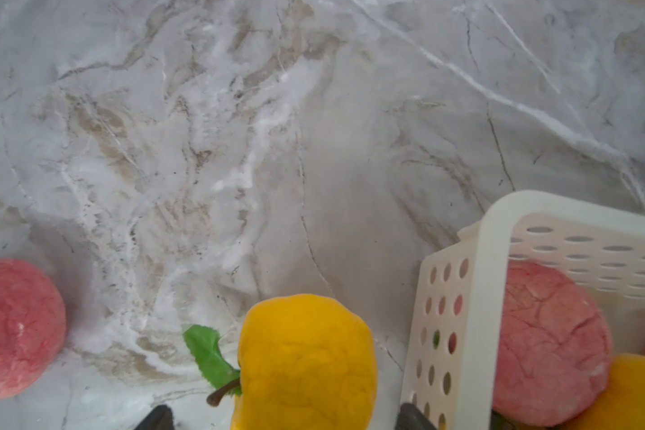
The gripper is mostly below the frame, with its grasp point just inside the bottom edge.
1. Right or left: which way to slide the gripper toward the white basket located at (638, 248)?
[A] left [B] right
B
2. Ignoring left-right and up-down, how far ahead of the fingers along the gripper's axis is the white basket?
[A] 3.8 centimetres [B] 31.1 centimetres [C] 15.5 centimetres [D] 7.7 centimetres
A
